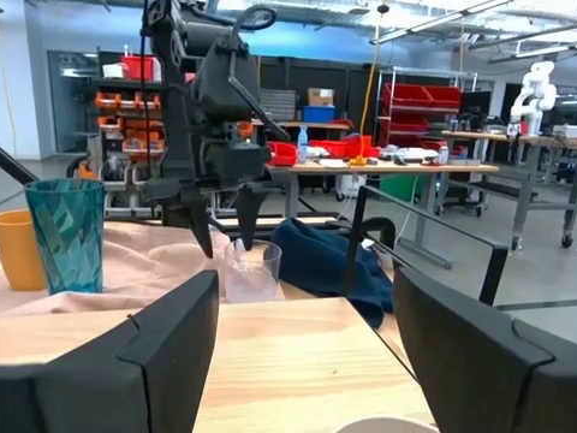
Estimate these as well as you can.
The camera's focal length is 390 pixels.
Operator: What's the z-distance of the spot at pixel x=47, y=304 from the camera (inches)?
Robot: 15.5 inches
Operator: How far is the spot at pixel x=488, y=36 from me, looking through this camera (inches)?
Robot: 196.5 inches
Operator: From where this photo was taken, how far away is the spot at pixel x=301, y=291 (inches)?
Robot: 22.4 inches
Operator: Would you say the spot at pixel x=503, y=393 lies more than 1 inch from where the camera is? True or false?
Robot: true
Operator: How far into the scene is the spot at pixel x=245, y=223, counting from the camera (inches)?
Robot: 19.3 inches
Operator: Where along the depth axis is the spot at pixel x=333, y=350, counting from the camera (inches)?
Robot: 14.1 inches
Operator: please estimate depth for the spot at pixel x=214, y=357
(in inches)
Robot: 13.2 inches
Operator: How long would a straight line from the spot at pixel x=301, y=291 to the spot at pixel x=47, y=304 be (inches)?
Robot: 12.7 inches
